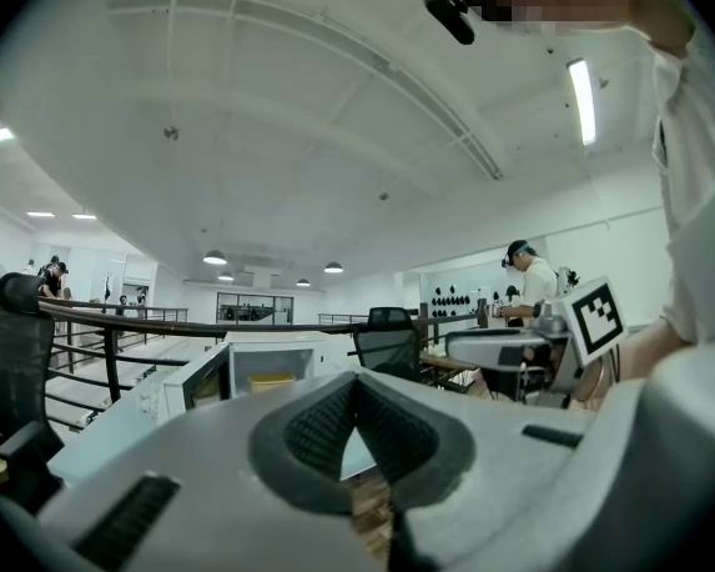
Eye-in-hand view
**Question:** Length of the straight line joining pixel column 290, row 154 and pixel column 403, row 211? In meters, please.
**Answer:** approx. 2.973 meters

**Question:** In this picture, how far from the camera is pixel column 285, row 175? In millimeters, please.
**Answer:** approx. 3057 millimeters

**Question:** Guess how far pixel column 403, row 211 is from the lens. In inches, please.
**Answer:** approx. 176.5 inches

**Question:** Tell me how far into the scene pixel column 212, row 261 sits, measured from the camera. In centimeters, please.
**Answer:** approx. 360.6 centimeters

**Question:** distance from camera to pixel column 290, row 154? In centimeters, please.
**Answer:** approx. 258.5 centimeters

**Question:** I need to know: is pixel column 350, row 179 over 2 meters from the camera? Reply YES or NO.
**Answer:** YES

